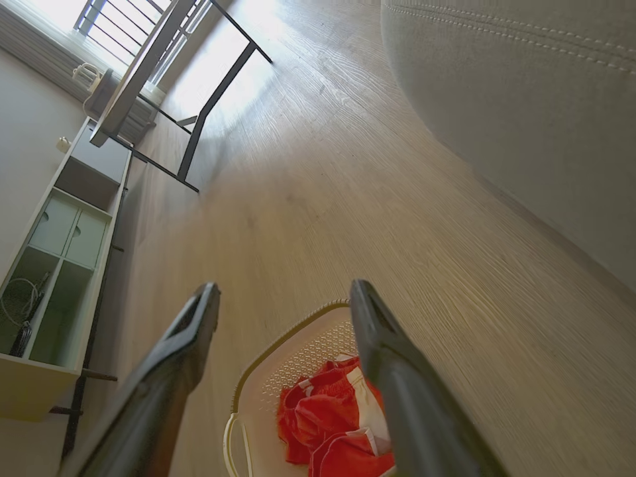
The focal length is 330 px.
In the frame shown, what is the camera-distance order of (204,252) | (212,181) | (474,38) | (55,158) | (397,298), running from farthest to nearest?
(55,158) → (212,181) → (204,252) → (397,298) → (474,38)

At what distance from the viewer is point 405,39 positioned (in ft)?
1.108

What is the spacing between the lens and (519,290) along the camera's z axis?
1.558ft

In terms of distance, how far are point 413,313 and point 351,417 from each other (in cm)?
19.9

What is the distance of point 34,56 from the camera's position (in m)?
2.558

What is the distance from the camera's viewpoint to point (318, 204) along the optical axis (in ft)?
2.762

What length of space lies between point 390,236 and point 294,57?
1.053 meters

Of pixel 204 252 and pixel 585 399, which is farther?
pixel 204 252

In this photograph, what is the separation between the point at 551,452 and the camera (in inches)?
15.03

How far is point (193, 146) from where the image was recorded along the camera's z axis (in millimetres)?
1497

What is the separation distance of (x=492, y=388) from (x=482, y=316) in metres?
0.095

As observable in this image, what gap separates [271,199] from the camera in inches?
39.67

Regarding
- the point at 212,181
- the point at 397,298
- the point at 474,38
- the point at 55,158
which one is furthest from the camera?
the point at 55,158

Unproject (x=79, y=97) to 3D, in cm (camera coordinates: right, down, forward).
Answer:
(-227.9, -135.3, 286.9)

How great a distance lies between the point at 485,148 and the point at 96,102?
312.4 cm

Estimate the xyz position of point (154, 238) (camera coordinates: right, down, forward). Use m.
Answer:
(-0.821, 0.003, 1.575)

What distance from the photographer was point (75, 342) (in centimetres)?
117.7

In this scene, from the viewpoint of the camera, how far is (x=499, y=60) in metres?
0.242

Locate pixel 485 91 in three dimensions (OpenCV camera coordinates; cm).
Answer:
(13.2, -11.7, 27.2)

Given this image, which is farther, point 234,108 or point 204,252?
point 234,108

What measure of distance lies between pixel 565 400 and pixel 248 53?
5.173 feet

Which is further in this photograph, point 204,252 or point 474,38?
point 204,252

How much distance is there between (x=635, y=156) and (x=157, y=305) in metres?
1.366
